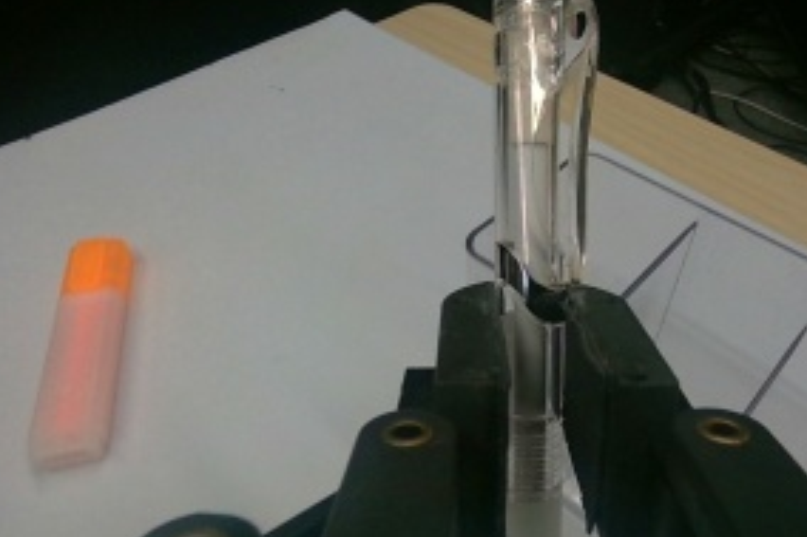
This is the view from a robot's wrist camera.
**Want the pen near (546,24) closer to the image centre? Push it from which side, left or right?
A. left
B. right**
B

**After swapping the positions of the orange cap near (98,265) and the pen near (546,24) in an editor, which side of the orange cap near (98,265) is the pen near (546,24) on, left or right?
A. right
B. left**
B

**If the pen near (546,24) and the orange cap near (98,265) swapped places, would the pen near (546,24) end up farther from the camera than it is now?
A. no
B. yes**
B

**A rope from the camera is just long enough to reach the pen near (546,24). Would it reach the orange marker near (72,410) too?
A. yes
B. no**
B

